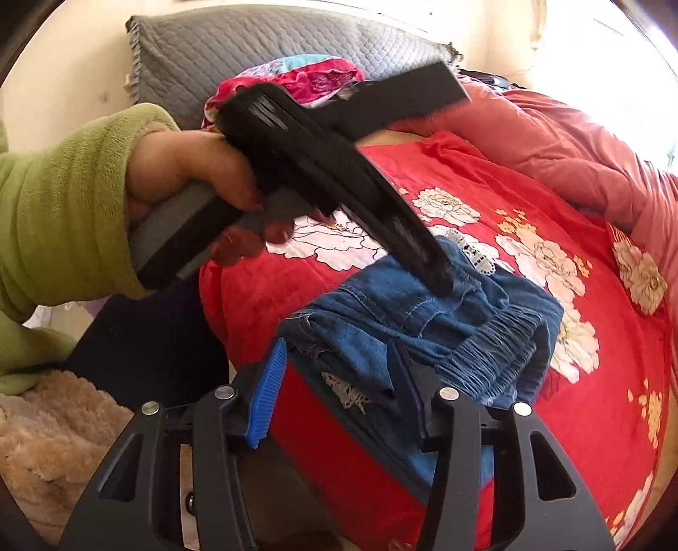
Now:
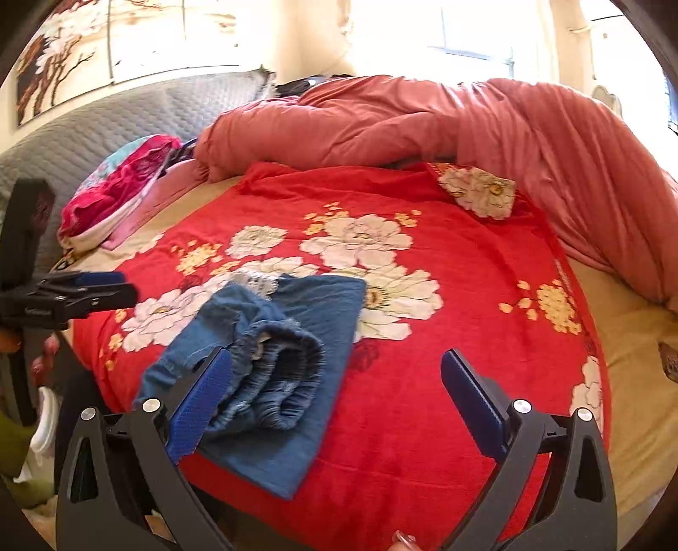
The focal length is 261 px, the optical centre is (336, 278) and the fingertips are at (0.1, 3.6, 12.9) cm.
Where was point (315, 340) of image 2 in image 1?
[548, 354]
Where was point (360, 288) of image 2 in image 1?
[561, 315]
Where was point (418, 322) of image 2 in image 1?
[583, 373]
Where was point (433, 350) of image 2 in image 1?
[588, 406]
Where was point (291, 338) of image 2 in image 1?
[539, 343]
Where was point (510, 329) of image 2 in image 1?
[627, 417]
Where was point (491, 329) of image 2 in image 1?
[618, 408]
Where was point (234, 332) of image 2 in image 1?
[475, 302]
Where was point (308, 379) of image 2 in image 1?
[525, 391]
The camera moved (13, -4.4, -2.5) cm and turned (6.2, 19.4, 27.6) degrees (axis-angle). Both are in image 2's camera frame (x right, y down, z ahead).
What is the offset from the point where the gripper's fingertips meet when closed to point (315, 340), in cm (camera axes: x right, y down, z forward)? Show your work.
Same point in image 1: (548, 354)
Lens distortion: too large to triangulate
Estimated depth ≈ 20.4 cm
Right of the camera = (x - centre x) · depth / focal length = (315 - 336) · 20.4 / 261 = -1.6 cm
Down from the camera = (y - centre y) · depth / focal length = (340 - 278) · 20.4 / 261 = 4.8 cm
Offset = (right, down, depth) - fingertips = (-1.6, 4.8, 20.4) - (0.1, 3.6, 12.9) = (-1.7, 1.2, 7.5) cm
Would closing now pinch that exact spot? no
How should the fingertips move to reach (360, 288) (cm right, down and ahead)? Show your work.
Same point in image 1: (561, 315)
Lens distortion: too large to triangulate
Estimated depth ≈ 28.5 cm
Right of the camera = (x - centre x) · depth / focal length = (360 - 336) · 28.5 / 261 = 2.6 cm
Down from the camera = (y - centre y) · depth / focal length = (288 - 278) · 28.5 / 261 = 1.1 cm
Offset = (right, down, depth) - fingertips = (2.6, 1.1, 28.5) - (0.1, 3.6, 12.9) = (2.5, -2.5, 15.6) cm
Would closing now pinch that exact spot? no
